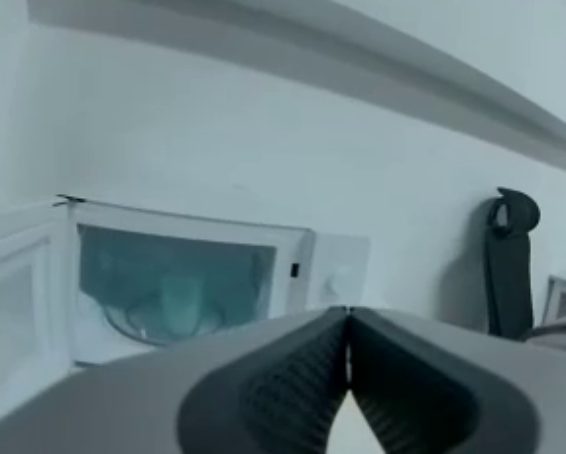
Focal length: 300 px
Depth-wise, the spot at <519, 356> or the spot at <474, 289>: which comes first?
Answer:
the spot at <519, 356>
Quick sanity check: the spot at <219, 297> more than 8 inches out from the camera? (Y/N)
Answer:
Y
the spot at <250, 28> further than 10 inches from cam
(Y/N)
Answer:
Y
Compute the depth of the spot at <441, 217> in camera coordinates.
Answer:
34.3 inches
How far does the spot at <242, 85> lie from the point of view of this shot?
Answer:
25.4 inches
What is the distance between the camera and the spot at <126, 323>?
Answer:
17.6 inches
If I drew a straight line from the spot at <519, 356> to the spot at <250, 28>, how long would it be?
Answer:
30.2 inches
